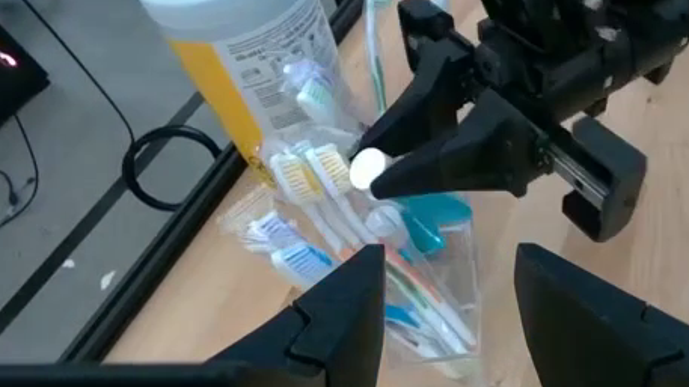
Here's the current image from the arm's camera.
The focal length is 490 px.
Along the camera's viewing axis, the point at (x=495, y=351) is 33.0 cm out.
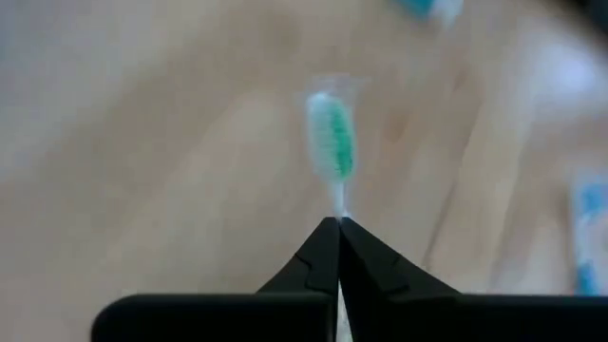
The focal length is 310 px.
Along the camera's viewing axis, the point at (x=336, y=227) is 9.6 cm out.
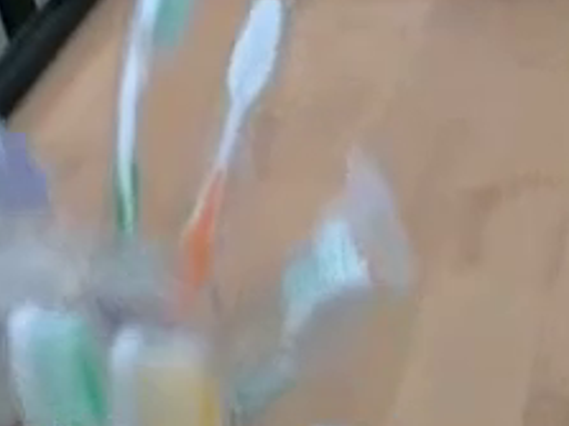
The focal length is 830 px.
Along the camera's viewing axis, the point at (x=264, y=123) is 45.2 cm out.
